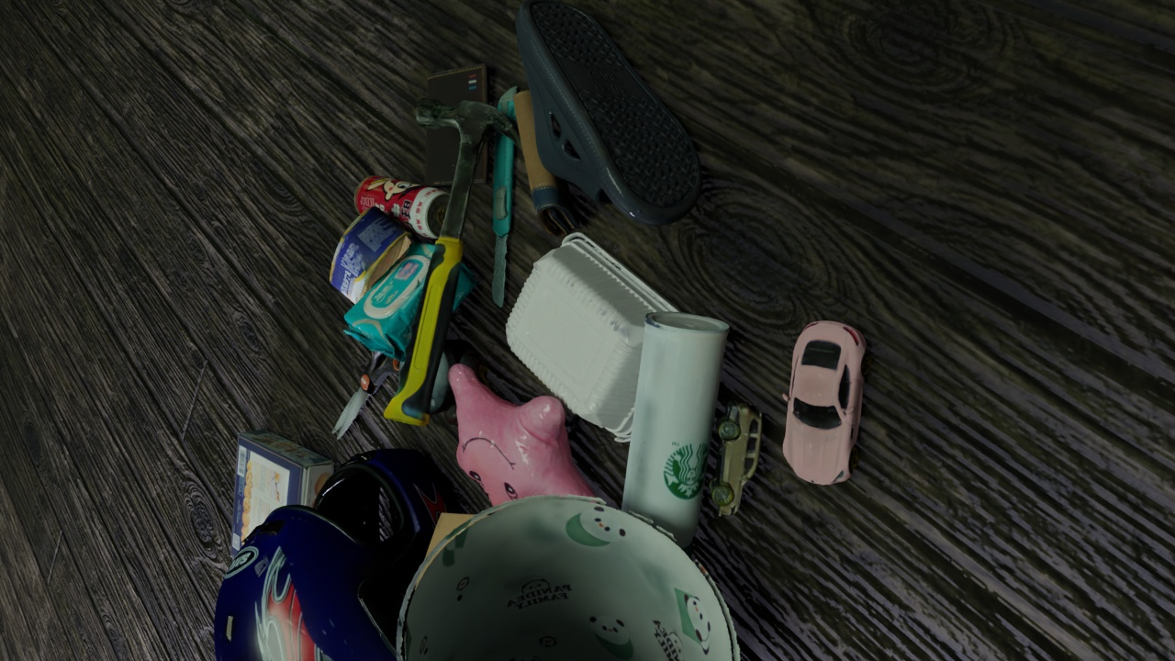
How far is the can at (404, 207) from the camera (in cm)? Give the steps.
Opposite edges: (355, 194), (444, 216)
True size parallel to the image plane: about 10.2 cm
Size in pixels = sqrt((444 - 355)^2 + (216 - 194)^2) = 92 px
Focal length: about 840 px
Depth = focal length * true size / size in pixels = 840 * 10.2 / 92 = 93.1 cm
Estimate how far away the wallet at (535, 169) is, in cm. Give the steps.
Opposite edges: (515, 94), (566, 235)
True size parallel to the image plane: about 13.9 cm
Size in pixels = sqrt((566 - 515)^2 + (235 - 94)^2) = 150 px
Depth = focal length * true size / size in pixels = 840 * 13.9 / 150 = 77.8 cm
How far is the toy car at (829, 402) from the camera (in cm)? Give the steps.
Opposite edges: (827, 320), (818, 485)
True size parallel to the image plane: about 12.2 cm
Size in pixels = sqrt((827 - 818)^2 + (485 - 320)^2) = 165 px
Depth = focal length * true size / size in pixels = 840 * 12.2 / 165 = 62.1 cm
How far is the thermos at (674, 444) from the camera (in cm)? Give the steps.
Opposite edges: (688, 313), (655, 524)
True size parallel to the image plane: about 17.3 cm
Size in pixels = sqrt((688 - 655)^2 + (524 - 313)^2) = 214 px
Depth = focal length * true size / size in pixels = 840 * 17.3 / 214 = 67.9 cm
